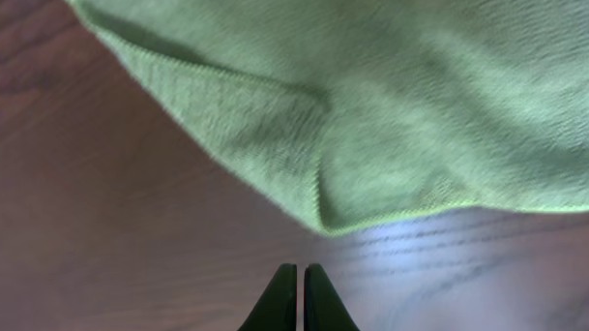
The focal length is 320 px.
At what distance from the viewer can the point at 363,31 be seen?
129 millimetres

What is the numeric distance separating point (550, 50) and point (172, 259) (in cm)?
22.9

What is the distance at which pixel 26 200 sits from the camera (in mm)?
229

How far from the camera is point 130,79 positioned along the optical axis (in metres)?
0.168

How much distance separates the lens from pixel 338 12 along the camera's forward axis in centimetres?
12.9

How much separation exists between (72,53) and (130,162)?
0.215ft

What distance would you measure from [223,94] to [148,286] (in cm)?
16.6

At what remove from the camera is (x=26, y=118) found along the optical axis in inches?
7.81

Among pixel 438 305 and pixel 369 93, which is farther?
pixel 438 305

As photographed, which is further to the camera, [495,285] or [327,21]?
[495,285]

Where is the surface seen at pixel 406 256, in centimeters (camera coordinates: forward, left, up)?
(16.4, -5.9, -4.8)

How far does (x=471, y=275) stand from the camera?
158 mm

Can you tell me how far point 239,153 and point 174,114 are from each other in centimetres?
3.9

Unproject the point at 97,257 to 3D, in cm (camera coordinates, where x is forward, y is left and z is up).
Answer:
(23.3, 14.6, -6.9)

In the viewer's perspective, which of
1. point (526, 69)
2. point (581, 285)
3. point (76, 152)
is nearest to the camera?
point (526, 69)

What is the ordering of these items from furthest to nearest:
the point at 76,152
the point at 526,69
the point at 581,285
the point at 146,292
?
1. the point at 146,292
2. the point at 76,152
3. the point at 581,285
4. the point at 526,69

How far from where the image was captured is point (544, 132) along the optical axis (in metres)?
0.125

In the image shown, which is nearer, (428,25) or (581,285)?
(428,25)

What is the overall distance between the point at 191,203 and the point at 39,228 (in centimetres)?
14.2

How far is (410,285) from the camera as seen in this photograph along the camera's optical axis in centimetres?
17.0

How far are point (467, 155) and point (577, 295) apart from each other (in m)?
0.092

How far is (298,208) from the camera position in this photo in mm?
142

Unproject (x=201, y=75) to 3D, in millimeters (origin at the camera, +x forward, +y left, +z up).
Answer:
(145, 43, 41)
